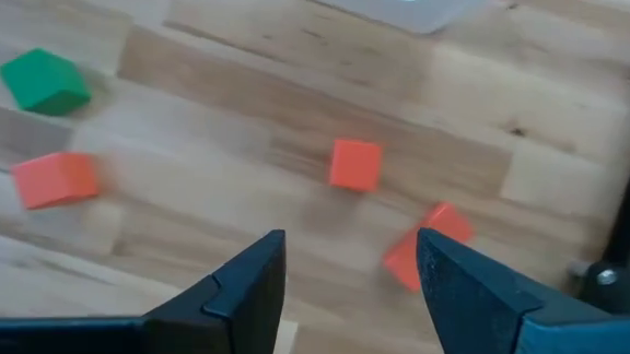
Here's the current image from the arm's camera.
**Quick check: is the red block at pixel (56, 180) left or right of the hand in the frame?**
left

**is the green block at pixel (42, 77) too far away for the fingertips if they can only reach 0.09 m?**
Yes.

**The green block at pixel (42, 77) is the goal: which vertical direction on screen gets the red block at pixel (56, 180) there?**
up

